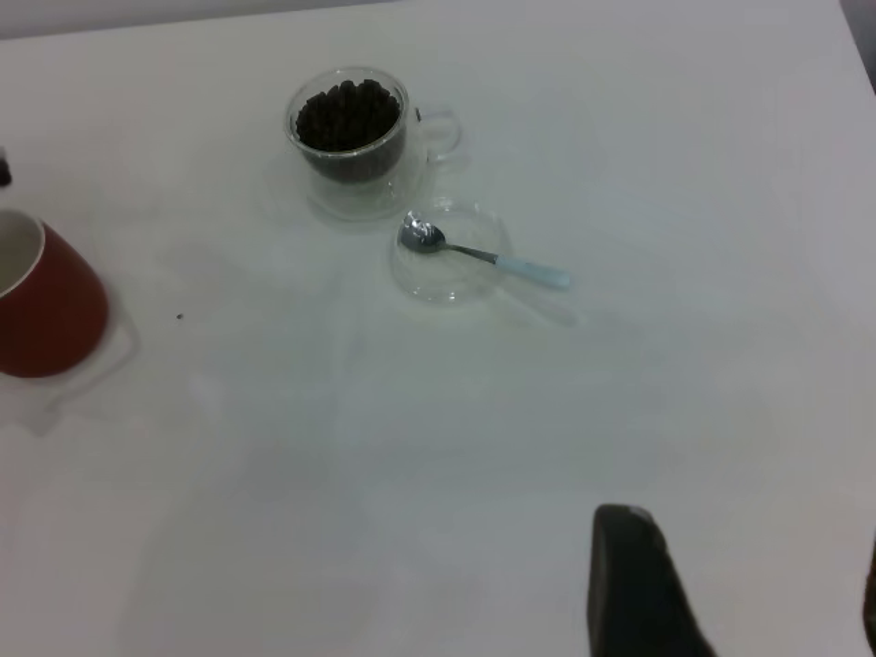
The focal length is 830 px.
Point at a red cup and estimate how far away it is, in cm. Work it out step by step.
Pixel: (52, 297)
Opposite edges: (54, 232), (54, 374)
Apparent size = 374 - 232 = 142 px
True size ≈ 9.6 cm
Depth = focal length * true size / apparent size = 830 * 9.6 / 142 = 56.1 cm
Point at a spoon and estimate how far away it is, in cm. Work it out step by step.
Pixel: (418, 233)
Opposite edges: (403, 227), (560, 289)
Apparent size = sqrt((560 - 403)^2 + (289 - 227)^2) = 169 px
True size ≈ 12.3 cm
Depth = focal length * true size / apparent size = 830 * 12.3 / 169 = 60.4 cm
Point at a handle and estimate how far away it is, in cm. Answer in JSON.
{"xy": [549, 277], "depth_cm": 55.1}
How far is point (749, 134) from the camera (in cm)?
60.8
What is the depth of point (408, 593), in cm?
46.5
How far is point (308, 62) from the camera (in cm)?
70.4
